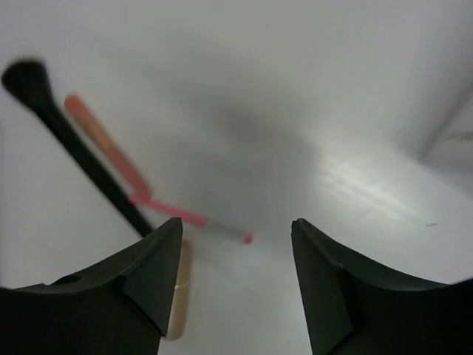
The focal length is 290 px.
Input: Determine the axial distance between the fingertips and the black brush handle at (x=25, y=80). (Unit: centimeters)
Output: 12.6 cm
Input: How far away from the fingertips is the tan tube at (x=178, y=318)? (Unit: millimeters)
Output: 144 mm
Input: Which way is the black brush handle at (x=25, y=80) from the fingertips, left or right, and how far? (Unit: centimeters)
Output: left by 16.5 cm
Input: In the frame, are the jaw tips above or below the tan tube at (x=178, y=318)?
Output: above
